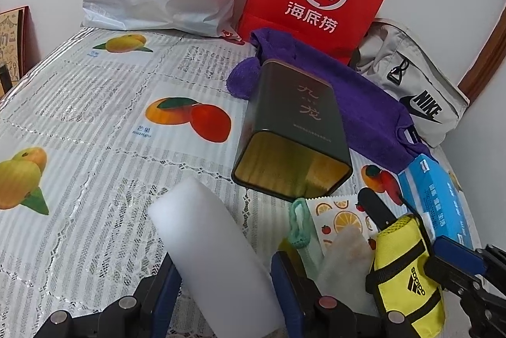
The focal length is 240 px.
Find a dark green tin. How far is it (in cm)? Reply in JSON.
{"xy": [292, 135], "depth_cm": 14.7}
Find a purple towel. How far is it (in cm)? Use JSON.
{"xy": [358, 100], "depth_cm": 36.0}
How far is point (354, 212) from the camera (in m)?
0.174
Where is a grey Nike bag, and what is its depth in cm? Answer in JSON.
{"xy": [416, 96], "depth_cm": 34.4}
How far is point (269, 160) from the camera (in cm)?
16.5
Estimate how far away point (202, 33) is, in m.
0.318
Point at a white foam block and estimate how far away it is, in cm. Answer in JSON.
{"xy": [210, 260], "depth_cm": 9.8}
